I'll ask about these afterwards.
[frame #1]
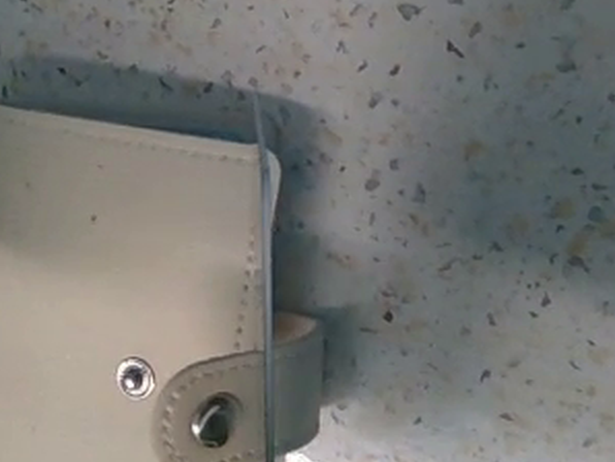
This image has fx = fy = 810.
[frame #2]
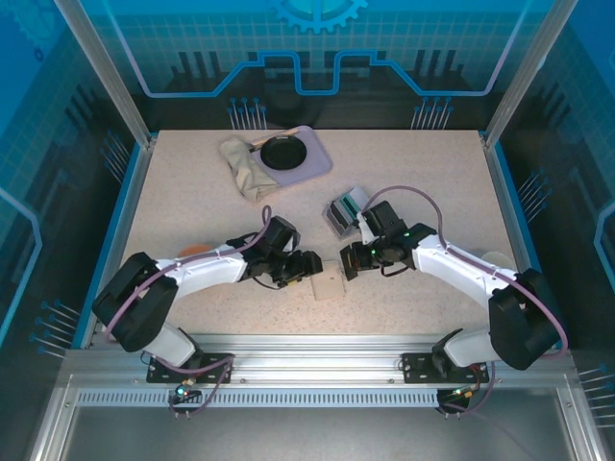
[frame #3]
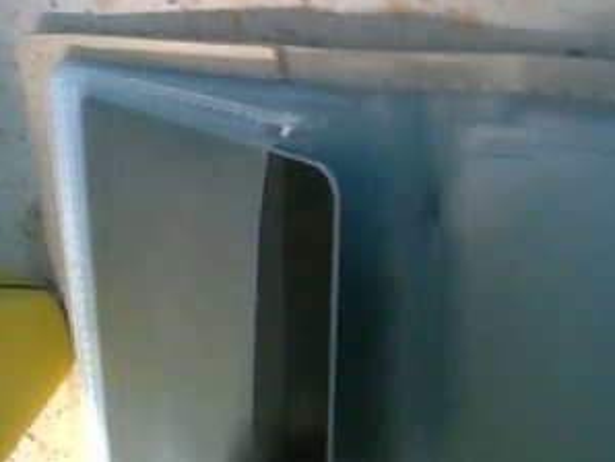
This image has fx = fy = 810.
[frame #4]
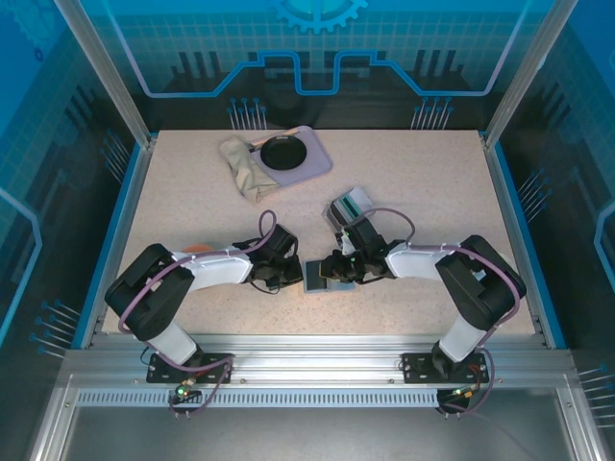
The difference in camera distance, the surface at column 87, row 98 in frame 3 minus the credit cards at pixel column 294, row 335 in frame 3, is 3.3 cm.
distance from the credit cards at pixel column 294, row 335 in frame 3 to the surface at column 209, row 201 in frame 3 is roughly 2.5 cm
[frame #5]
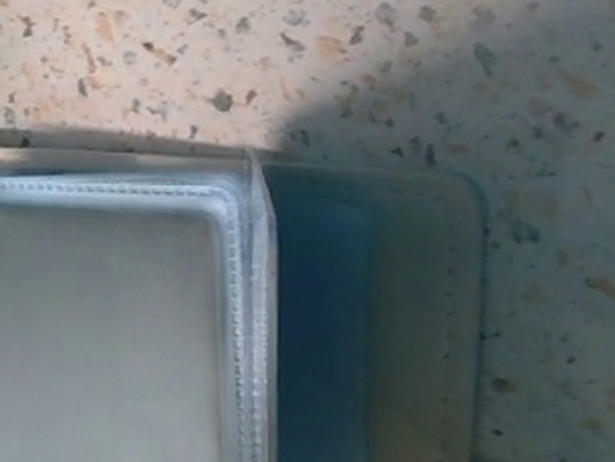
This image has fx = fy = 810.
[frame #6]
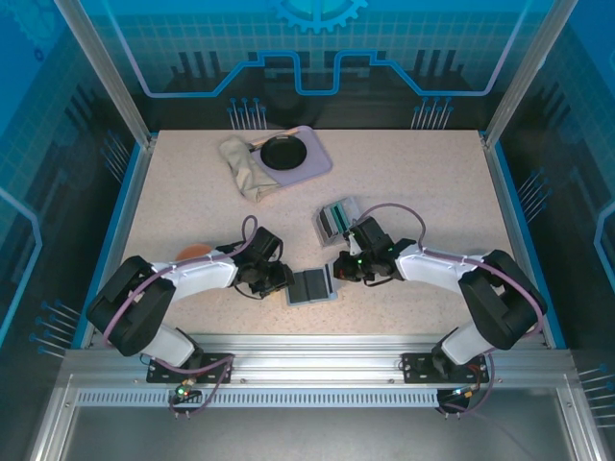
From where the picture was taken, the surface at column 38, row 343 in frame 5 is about 14.7 cm away.
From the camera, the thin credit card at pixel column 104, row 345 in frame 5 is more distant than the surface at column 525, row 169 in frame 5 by 3.5 cm.
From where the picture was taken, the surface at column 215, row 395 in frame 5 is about 12.9 cm away.
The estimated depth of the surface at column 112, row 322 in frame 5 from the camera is 13.7 cm.
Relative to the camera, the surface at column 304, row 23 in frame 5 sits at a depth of 11.6 cm.
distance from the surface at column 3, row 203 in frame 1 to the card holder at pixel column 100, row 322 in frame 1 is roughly 3.5 cm
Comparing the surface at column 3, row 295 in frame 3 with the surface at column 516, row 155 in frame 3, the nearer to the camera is the surface at column 516, row 155 in frame 3.
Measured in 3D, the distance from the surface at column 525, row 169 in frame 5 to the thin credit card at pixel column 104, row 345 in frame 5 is 7.7 cm.
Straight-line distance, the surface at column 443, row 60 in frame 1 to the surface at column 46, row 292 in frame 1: 9.6 cm.
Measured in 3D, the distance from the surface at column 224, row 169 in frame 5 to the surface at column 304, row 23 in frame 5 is 2.6 cm.
